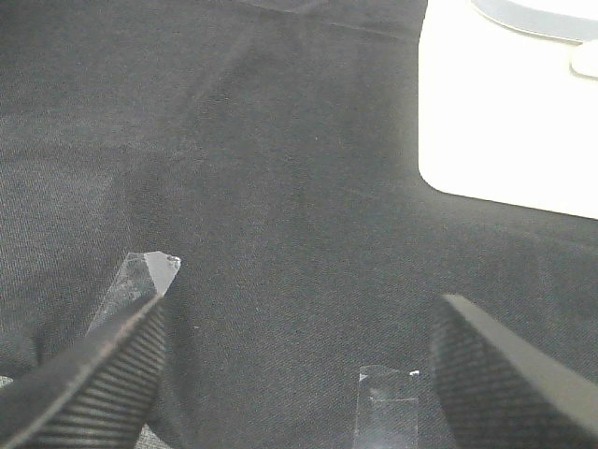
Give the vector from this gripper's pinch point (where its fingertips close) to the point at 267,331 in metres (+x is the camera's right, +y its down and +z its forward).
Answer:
(-0.025, 0.064, 0.241)

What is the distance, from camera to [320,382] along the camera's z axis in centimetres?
34.2

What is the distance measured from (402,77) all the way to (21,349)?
0.48 m

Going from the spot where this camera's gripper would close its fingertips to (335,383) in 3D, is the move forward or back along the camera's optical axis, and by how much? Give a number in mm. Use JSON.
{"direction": "forward", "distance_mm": 222}

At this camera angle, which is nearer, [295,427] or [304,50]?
[295,427]

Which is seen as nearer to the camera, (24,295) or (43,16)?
(24,295)

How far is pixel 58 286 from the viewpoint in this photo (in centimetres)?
36.8

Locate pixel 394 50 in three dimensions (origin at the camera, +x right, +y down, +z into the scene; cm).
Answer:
(12.5, -20.5, 61.4)

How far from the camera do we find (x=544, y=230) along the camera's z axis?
0.45 metres

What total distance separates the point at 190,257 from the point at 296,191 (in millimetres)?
121

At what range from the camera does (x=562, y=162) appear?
0.48m

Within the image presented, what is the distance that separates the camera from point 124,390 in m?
0.09

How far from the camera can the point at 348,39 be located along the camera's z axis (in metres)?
0.62

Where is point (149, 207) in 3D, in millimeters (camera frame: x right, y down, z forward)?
(-136, -1, 423)

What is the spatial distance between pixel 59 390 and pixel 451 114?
496 mm

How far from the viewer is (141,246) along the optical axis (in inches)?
15.62

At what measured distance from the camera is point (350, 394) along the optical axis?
338 millimetres

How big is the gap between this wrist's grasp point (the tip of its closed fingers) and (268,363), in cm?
24.2

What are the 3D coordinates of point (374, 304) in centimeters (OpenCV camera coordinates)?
(6.2, 7.9, 38.5)

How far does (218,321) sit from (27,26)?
45.4 centimetres

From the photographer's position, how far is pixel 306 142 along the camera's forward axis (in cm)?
49.4

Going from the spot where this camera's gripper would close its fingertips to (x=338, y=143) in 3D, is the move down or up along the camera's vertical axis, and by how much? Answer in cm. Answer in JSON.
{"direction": "up", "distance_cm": 10.0}

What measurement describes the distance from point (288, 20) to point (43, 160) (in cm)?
36.1

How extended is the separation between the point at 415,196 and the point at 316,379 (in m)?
0.21
